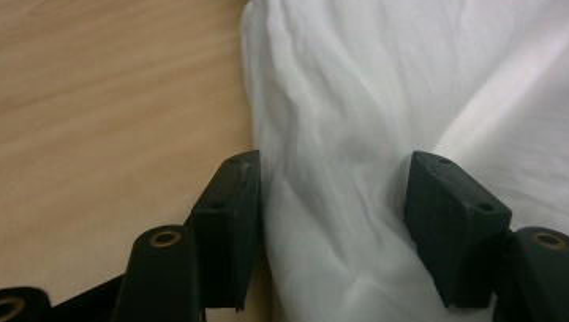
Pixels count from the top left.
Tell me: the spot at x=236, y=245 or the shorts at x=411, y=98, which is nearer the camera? spot at x=236, y=245
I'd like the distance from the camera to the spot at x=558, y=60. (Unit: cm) 15.0
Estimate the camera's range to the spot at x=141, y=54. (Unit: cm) 15.3
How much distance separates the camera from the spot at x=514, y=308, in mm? 63
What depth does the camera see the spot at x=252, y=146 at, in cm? 11.3
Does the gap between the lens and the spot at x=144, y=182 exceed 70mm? Yes
